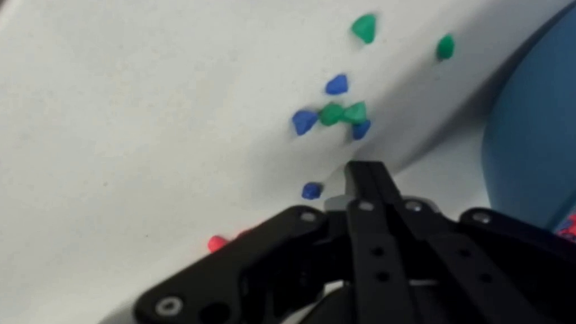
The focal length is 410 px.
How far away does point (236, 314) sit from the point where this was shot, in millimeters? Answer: 88 millimeters.
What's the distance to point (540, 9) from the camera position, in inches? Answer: 5.7 inches.
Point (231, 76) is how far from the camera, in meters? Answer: 0.131 meters.
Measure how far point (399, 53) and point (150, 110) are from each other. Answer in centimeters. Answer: 8.6 centimeters.
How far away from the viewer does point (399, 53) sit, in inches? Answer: 5.6 inches.
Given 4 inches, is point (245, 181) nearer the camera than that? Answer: No.
